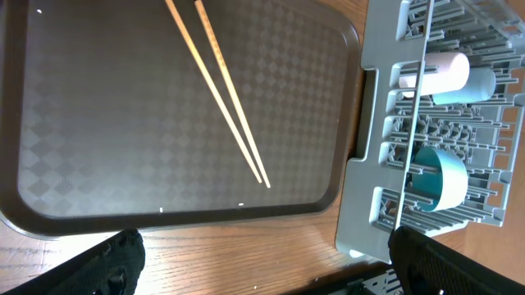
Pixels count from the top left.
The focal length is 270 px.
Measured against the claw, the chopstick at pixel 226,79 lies left.
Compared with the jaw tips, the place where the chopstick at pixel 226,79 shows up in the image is higher.
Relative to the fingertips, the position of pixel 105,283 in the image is lower.
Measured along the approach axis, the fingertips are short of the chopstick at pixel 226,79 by 9.8 inches.
